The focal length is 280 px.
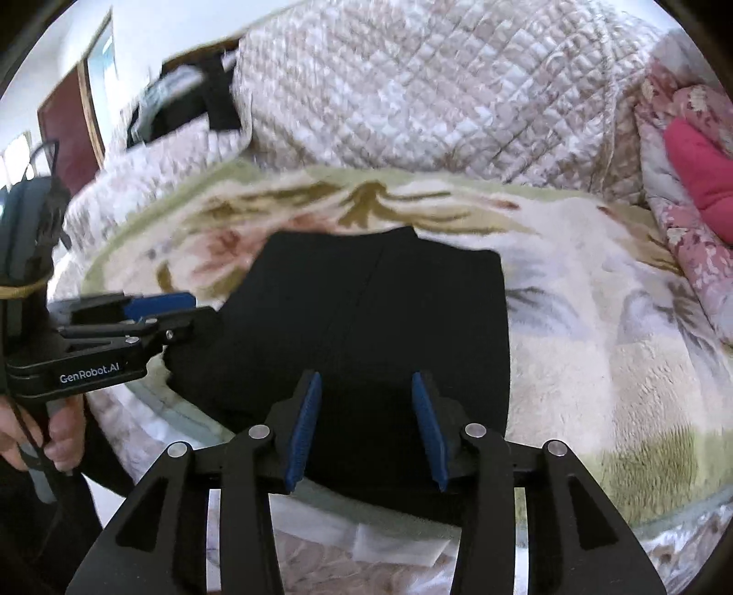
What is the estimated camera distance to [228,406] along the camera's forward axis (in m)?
0.140

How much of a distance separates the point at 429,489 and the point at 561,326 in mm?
145

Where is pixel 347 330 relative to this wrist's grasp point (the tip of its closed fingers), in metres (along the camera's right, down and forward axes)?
(-0.012, -0.022, 0.039)

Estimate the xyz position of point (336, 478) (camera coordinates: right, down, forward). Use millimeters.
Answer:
(-13, 83, 117)

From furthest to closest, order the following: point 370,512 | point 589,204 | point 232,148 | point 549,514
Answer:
point 232,148 > point 589,204 > point 370,512 > point 549,514

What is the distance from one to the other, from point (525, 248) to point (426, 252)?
0.360 ft

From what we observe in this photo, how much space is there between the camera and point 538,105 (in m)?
0.308

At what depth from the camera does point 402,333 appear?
0.539 feet

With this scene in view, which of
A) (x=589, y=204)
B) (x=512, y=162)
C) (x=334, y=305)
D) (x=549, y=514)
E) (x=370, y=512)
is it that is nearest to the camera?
(x=549, y=514)

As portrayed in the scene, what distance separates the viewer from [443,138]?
0.413 meters

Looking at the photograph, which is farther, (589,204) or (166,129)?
(166,129)

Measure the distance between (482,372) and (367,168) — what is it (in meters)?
0.481

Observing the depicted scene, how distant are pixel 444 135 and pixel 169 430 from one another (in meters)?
0.541

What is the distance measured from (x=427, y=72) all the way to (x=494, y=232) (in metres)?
0.367

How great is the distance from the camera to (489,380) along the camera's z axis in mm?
137

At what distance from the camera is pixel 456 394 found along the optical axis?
13.4 centimetres

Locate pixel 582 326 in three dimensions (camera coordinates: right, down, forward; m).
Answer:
(0.167, 0.015, 0.167)

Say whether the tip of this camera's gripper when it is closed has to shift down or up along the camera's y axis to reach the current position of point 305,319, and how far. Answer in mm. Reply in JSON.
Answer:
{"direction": "up", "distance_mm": 28}

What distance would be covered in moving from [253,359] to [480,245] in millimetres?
229

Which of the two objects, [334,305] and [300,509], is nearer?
[300,509]

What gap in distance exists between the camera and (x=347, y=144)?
49.0 centimetres

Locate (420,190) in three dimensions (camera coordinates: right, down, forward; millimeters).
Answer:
(79, -164, 369)

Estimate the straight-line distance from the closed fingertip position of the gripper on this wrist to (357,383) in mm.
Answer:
17

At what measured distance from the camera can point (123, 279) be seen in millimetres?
276

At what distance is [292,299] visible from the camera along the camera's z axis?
0.191 m

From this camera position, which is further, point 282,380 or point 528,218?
point 528,218

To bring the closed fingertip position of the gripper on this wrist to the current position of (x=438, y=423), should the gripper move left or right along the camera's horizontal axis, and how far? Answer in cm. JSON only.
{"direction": "right", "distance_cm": 2.2}
